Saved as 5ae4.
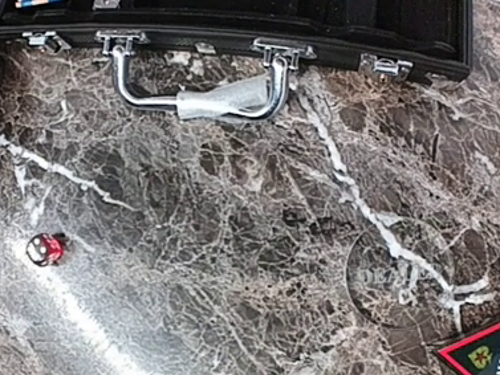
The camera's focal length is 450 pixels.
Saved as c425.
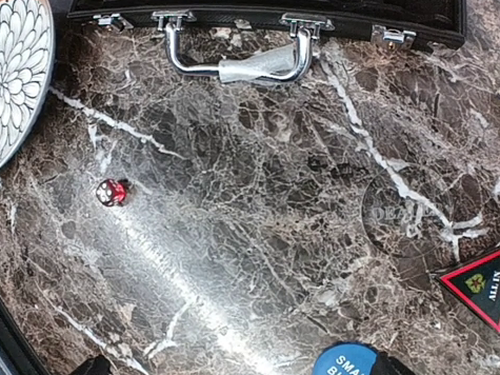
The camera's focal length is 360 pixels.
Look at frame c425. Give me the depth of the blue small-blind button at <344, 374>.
21.3 centimetres.
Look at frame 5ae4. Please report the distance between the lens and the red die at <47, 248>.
25.1 centimetres.
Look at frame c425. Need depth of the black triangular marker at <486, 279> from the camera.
18.9 centimetres.
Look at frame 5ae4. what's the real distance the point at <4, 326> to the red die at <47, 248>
7.0 centimetres.
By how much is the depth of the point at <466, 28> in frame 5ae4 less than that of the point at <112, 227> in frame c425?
4.6 centimetres.
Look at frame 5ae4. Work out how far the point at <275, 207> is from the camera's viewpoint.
25.0 centimetres.
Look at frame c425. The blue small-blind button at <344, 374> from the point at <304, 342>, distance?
3.6 centimetres.
